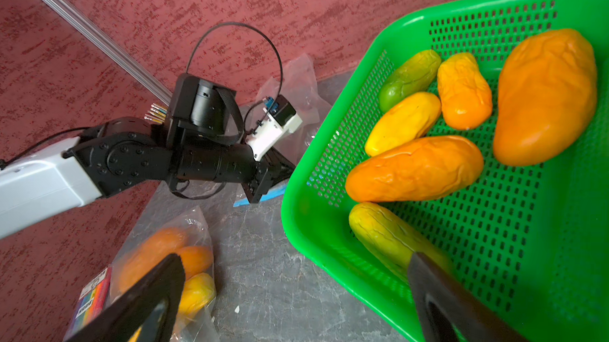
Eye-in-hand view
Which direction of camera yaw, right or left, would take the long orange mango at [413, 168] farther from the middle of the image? left
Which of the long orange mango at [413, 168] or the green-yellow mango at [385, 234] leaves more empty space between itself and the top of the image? the green-yellow mango
